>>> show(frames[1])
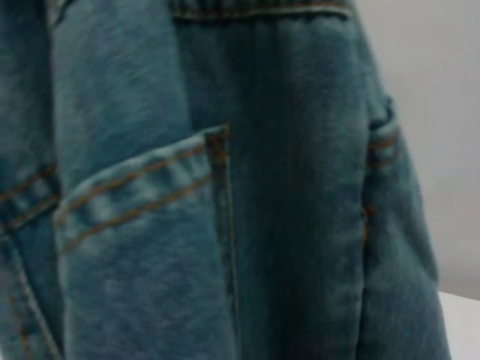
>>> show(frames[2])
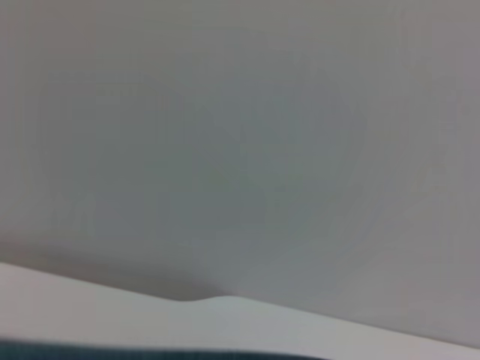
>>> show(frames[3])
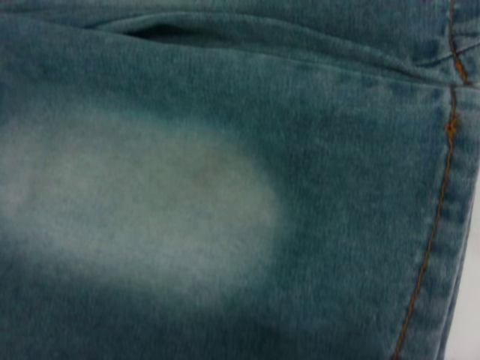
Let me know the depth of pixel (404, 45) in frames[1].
29.3 cm.
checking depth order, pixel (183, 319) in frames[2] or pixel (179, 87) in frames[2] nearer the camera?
Pixel (179, 87) in frames[2].
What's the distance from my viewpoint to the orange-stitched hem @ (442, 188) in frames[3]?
20.7 cm.
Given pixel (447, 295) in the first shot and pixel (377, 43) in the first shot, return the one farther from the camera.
Pixel (447, 295) in the first shot.
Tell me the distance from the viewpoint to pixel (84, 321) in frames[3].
22.1 cm.
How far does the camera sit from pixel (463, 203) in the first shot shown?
32.1 cm.
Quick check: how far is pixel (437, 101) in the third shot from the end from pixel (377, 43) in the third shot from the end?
5.4 cm.
